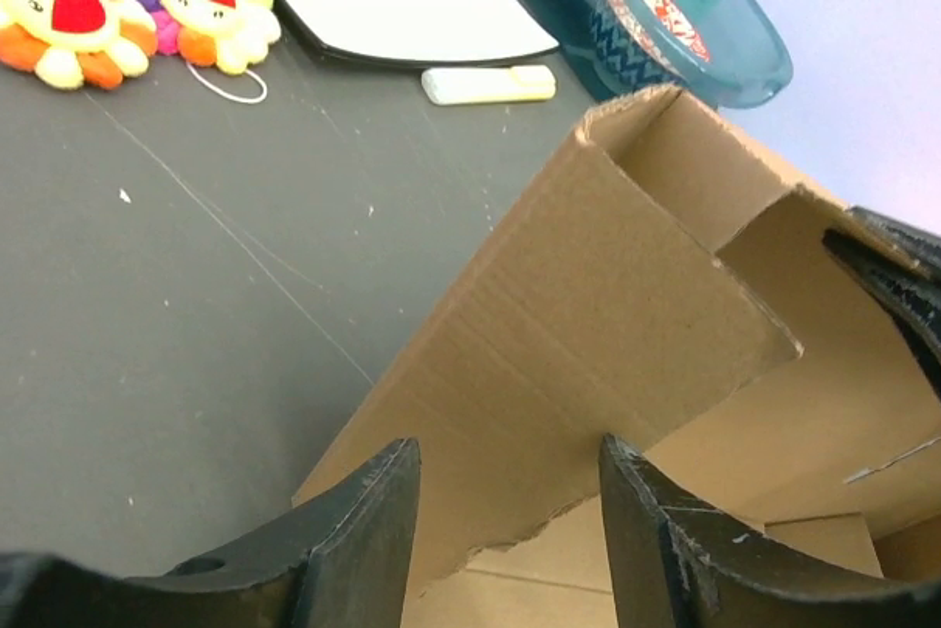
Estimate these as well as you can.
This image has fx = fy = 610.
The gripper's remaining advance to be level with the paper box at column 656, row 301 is 0.9 cm.
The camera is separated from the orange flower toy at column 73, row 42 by 24.9 cm.
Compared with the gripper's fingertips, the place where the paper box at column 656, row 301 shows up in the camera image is higher.
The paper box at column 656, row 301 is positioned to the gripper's right.
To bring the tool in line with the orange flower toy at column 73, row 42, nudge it left.
